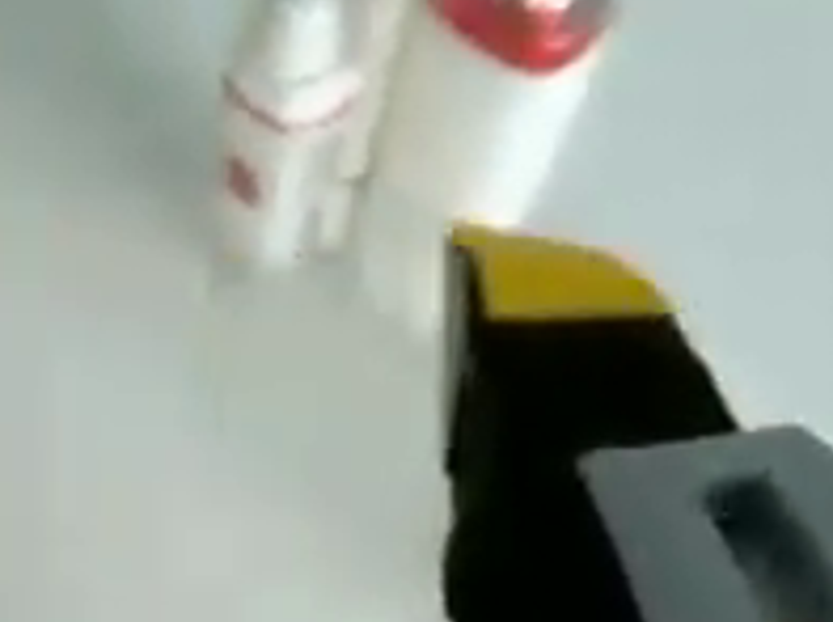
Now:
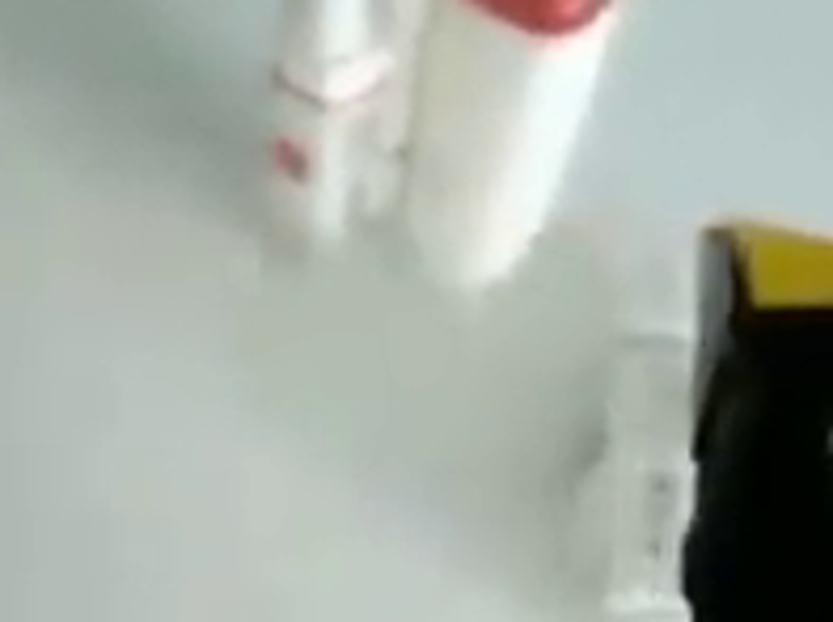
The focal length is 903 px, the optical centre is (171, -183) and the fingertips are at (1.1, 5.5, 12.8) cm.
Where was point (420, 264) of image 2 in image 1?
[375, 299]
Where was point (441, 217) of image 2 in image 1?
[400, 253]
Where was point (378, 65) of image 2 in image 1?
[344, 88]
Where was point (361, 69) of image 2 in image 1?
[326, 91]
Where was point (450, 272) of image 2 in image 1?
[406, 310]
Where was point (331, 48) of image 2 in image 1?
[295, 67]
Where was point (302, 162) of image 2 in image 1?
[254, 185]
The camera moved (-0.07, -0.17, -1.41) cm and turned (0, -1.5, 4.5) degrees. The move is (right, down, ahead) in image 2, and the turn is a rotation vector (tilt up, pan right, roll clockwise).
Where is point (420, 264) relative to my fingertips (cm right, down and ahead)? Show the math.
In image 1: (375, 299)
Lens distortion: noticeable, but triangulation still works here
Corrected for the turn = (375, 299) rotated by (0, 1.5, -4.5) degrees = (438, 284)
Shift in y = 284 - 264 = 20 px
Pixels from centre = 284 - (-183) = 467 px
Depth = (focal length × move down - pixels from centre × move ahead) / shift = (903 × (-0.17) - 467 × (-1.41)) / 20 = (-153.51 - (-658.47)) / 20 = 504.96 / 20 = 25.2 cm
Right of the camera ≈ 7.8 cm
Down from the camera ≈ 14.1 cm
Offset = (right, down, depth) - fingertips = (7.8, 14.1, 25.2) - (1.1, 5.5, 12.8) = (6.7, 8.6, 12.4) cm
Between the fingers? no
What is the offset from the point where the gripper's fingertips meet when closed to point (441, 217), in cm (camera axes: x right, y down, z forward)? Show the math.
In image 1: (400, 253)
Lens distortion: noticeable, but triangulation still works here
Corrected for the turn = (400, 253) rotated by (0, 1.5, -4.5) degrees = (459, 236)
Shift in y = 236 - 217 = 19 px
Pixels from centre = 236 - (-183) = 419 px
Depth = (focal length × move down - pixels from centre × move ahead) / shift = (903 × (-0.17) - 419 × (-1.41)) / 19 = (-153.51 - (-590.79)) / 19 = 437.28 / 19 = 23.0 cm
Right of the camera ≈ 7.7 cm
Down from the camera ≈ 11.4 cm
Offset = (right, down, depth) - fingertips = (7.7, 11.4, 23.0) - (1.1, 5.5, 12.8) = (6.6, 5.9, 10.2) cm
Between the fingers? no
